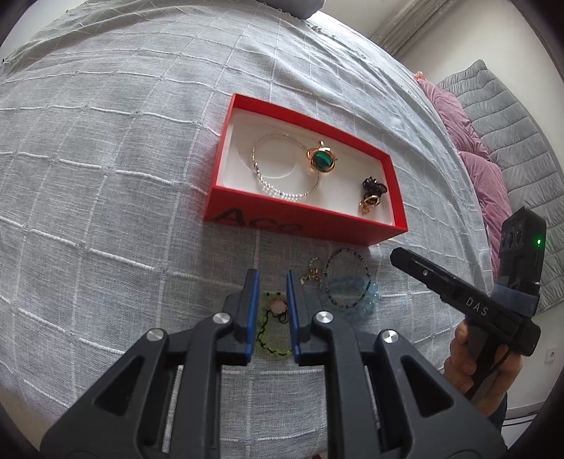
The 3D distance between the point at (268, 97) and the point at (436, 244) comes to 14.6 inches.
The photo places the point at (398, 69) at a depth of 34.7 inches.
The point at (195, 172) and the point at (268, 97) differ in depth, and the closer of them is the point at (195, 172).
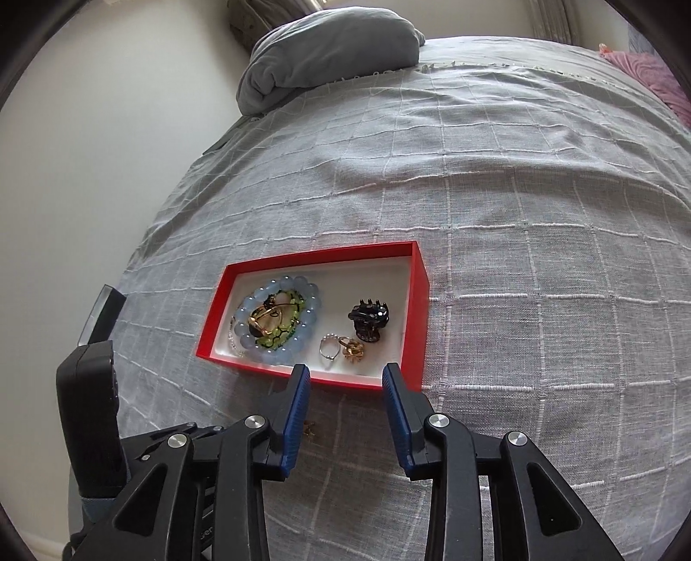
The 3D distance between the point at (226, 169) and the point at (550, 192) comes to 23.8 inches.
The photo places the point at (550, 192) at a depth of 7.5 inches.
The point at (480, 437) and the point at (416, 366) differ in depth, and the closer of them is the point at (480, 437).
